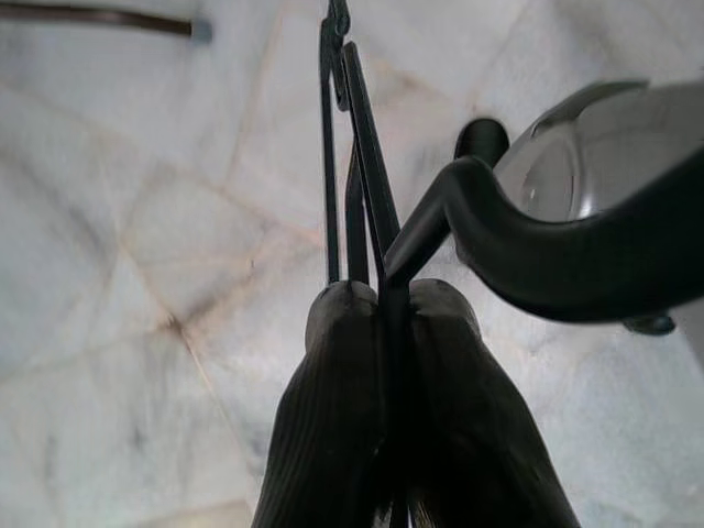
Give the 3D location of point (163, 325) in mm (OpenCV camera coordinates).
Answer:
(-297, 93, 680)

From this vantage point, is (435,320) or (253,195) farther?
(253,195)

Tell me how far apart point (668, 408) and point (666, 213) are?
0.72m

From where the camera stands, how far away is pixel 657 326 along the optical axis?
583 millimetres

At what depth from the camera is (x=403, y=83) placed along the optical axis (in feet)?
1.89

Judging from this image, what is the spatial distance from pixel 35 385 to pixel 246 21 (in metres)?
0.69

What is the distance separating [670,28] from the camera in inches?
21.20

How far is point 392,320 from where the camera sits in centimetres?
7.7

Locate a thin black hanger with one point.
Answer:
(369,134)

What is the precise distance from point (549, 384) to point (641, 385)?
0.12m

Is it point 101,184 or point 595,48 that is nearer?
point 595,48

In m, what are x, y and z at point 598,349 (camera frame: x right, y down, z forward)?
(0.335, 0.117, 0.613)

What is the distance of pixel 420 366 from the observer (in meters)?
0.07

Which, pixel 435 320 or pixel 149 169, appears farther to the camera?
pixel 149 169

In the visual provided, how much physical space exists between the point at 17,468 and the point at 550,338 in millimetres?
939

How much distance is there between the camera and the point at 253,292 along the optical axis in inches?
25.65

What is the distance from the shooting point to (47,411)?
2.523 feet

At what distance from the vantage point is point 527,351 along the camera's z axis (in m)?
0.62
